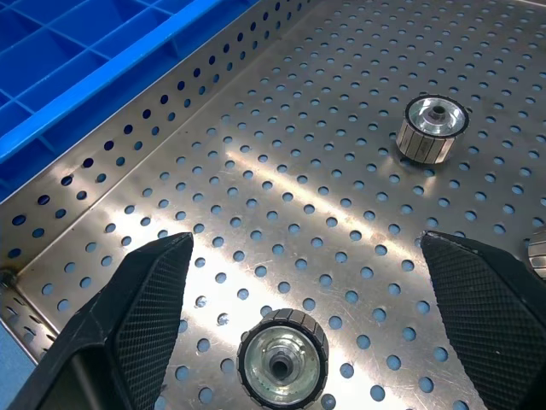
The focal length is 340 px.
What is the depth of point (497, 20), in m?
0.284
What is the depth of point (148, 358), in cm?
6.9
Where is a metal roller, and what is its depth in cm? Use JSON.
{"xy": [435, 119], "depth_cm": 20.4}
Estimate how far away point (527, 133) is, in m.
0.224
